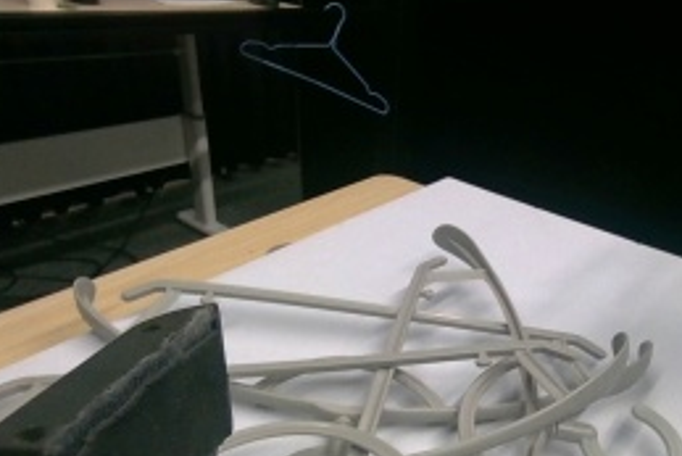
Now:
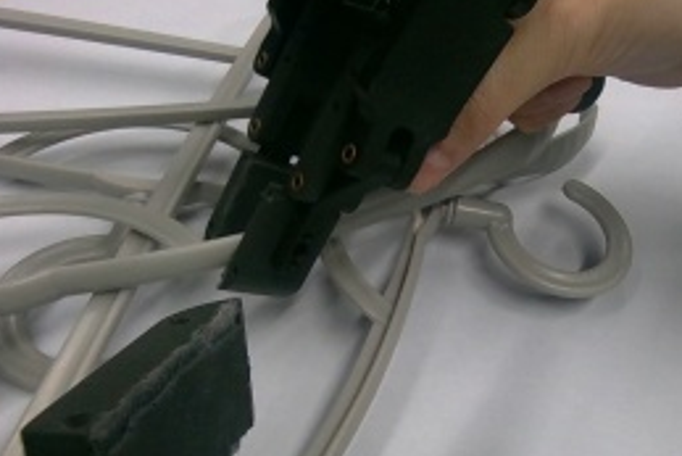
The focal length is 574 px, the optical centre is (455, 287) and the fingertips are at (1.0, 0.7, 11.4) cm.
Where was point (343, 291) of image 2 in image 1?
out of view
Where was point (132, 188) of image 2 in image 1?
[339, 413]
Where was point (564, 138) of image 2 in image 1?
[630, 367]
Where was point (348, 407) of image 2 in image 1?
out of view
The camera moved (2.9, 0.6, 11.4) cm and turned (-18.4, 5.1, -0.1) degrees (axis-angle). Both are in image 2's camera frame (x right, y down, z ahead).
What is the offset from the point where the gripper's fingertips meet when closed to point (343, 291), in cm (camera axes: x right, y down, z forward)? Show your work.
Same point in image 1: out of view, so can't triangulate
Depth by eye ≈ 20.8 cm
Right of the camera = (x - centre x) * depth / focal length = (343 - 455) * 20.8 / 574 = -4.1 cm
Down from the camera = (y - centre y) * depth / focal length = (291 - 287) * 20.8 / 574 = 0.1 cm
From the fingertips = (right, down, depth) - fingertips = (-4.1, 0.1, 20.8) - (1.0, 0.7, 11.4) = (-5.1, -0.6, 9.4) cm
Is that point where the fingertips would close? no
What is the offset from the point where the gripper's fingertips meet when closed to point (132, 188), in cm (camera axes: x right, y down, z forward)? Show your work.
Same point in image 1: (339, 413)
Lens distortion: small
Without the rotation = (339, 413) rotated by (18.4, -5.1, 0.1) degrees = (287, 227)
Shift in x = 287 - 132 = 155 px
Pixels from centre = 287 - 455 = -168 px
Depth = (focal length * move right - pixels from centre * move ahead) / shift = (574 * 2.9 - (-168) * 11.4) / 155 = (1664.6 - (-1915.2)) / 155 = 3579.8 / 155 = 23.1 cm
Right of the camera = (x - centre x) * depth / focal length = (132 - 455) * 23.1 / 574 = -13.0 cm
Down from the camera = (y - centre y) * depth / focal length = (188 - 287) * 23.1 / 574 = -4.0 cm
From the fingertips = (right, down, depth) - fingertips = (-13.0, -4.0, 23.1) - (1.0, 0.7, 11.4) = (-14.0, -4.7, 11.7) cm
Is that point where the fingertips would close? no
